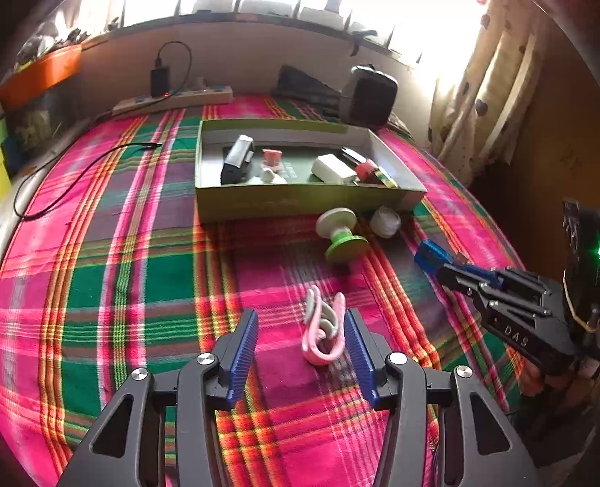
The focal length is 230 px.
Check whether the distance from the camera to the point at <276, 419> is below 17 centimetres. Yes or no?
yes

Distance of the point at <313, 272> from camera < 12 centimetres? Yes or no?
no

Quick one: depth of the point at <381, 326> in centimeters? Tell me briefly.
15.4 centimetres or so.

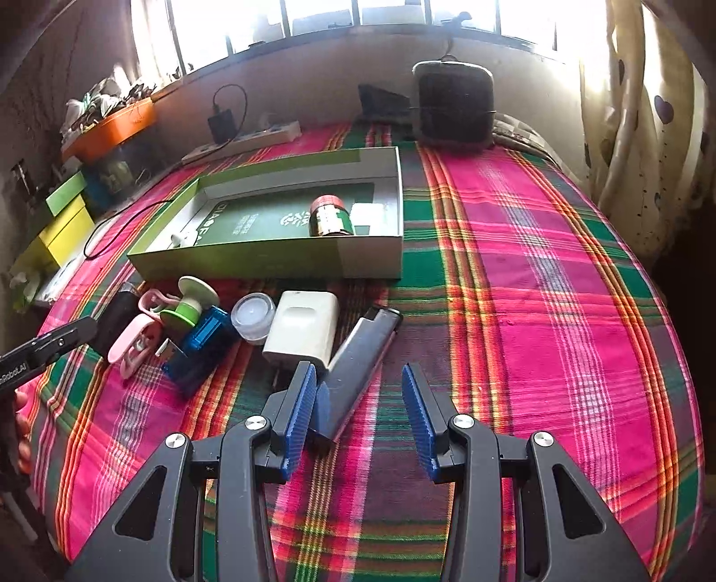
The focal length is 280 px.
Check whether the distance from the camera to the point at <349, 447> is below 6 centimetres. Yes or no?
no

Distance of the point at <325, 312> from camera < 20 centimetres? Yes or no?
yes

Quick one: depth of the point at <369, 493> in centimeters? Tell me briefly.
9.8 centimetres or so.

